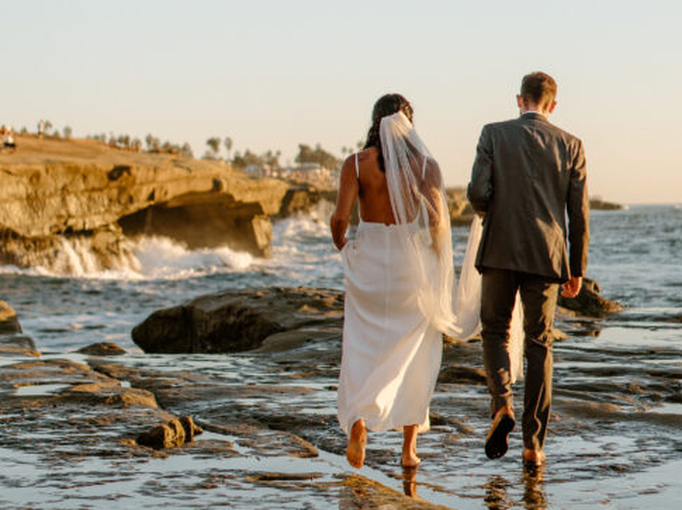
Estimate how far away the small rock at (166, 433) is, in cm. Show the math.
Edges: (138, 444), (196, 425)
Physical span ≈ 37.1 cm
Span in pixels = sqrt((196 - 138)^2 + (444 - 425)^2) = 61 px
Focal length ≈ 1200 px
Distance from the camera = focal length * physical span / span in pixels = 1200 * 37.1 / 61 = 729.8 cm
